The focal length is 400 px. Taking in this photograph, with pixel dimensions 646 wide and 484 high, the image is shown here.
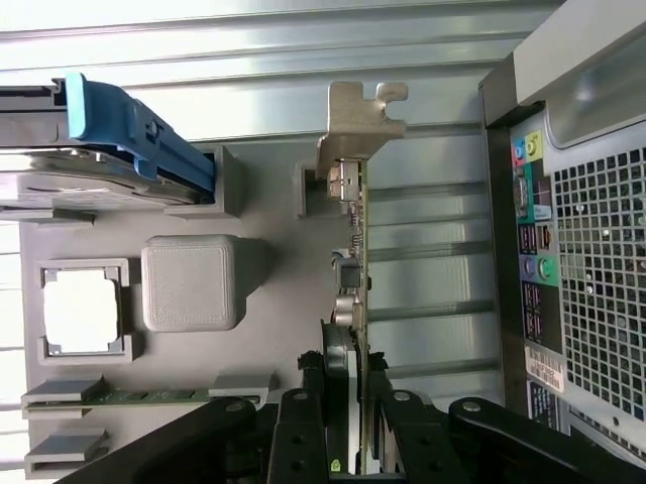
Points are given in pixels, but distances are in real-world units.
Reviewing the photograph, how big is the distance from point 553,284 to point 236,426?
190 millimetres

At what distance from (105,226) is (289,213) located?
0.386 ft

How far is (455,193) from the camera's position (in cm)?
26.4

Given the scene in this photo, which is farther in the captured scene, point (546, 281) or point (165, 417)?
point (165, 417)

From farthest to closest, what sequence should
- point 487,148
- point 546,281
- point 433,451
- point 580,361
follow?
point 487,148, point 546,281, point 580,361, point 433,451

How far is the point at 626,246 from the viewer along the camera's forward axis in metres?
0.163

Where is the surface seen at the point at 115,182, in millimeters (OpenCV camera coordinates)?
(-71, -22, 135)

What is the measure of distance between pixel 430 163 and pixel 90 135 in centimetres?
21.2

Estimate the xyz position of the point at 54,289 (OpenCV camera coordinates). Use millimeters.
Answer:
(-162, 26, 238)

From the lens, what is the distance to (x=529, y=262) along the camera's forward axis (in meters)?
0.238

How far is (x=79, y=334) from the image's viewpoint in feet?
0.785

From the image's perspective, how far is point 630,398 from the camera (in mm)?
168

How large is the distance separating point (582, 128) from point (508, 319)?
120 mm

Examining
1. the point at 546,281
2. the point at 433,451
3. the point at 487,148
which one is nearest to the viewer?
the point at 433,451

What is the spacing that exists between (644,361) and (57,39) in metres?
0.370

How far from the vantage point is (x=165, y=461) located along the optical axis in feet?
0.269

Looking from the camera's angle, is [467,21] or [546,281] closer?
[546,281]

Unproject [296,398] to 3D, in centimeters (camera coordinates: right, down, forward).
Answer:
(-0.7, 4.2, 10.9)

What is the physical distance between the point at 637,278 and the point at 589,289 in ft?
0.103

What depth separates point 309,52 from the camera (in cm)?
26.1

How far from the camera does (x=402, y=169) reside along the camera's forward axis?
26.3 centimetres

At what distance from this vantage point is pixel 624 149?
0.159 meters

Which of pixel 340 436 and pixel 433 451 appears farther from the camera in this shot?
pixel 340 436
